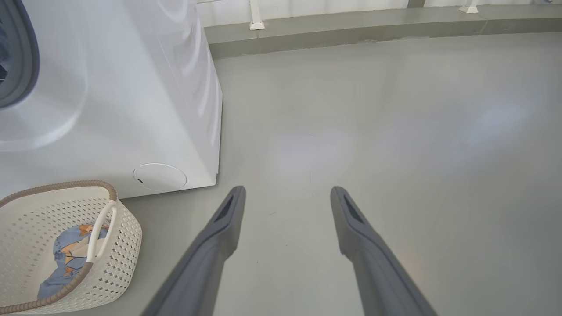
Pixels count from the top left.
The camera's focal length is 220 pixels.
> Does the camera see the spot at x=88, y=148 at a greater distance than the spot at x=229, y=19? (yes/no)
no
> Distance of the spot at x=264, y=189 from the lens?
approximately 52.9cm
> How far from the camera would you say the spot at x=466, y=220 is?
approximately 44.6cm
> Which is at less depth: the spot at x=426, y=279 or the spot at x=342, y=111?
the spot at x=426, y=279
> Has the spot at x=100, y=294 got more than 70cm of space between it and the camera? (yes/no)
no
